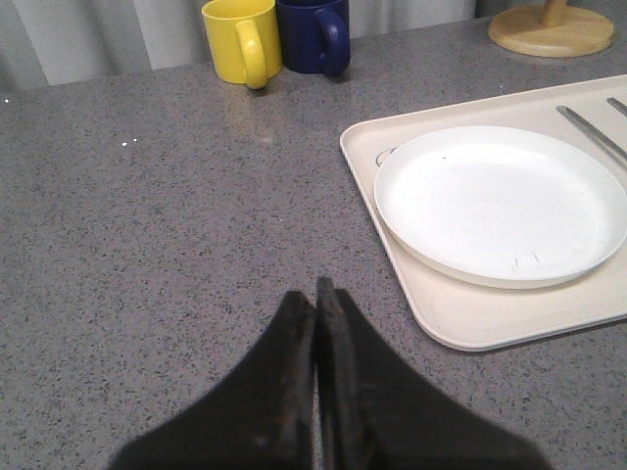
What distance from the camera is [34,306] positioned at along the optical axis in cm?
35.3

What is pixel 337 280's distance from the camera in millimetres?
349

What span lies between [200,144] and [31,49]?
0.315 metres

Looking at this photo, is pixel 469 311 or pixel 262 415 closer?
pixel 262 415

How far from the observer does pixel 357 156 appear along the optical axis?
46.1 centimetres

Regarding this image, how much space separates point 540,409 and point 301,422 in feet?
0.803

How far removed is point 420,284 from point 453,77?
325mm

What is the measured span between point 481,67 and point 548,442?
449mm

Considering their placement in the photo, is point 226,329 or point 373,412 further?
point 226,329

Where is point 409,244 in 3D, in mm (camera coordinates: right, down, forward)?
(69, 23, 348)

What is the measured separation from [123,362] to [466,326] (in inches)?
8.72

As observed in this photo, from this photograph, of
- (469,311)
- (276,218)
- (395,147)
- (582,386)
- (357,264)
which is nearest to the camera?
(582,386)

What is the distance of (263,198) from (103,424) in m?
0.213

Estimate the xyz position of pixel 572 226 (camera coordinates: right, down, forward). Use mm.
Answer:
(194, 10, 363)

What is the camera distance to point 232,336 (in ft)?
1.047

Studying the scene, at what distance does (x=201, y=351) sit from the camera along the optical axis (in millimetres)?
313

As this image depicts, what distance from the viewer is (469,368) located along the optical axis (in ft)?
0.946

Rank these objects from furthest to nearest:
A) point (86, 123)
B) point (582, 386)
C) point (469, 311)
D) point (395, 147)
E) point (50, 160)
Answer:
point (86, 123) > point (50, 160) > point (395, 147) > point (469, 311) > point (582, 386)

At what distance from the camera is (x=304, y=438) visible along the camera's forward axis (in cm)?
6.9

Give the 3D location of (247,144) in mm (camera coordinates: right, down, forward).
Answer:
(-69, -71, 495)

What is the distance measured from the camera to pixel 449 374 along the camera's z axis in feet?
0.940

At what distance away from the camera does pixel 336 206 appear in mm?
410
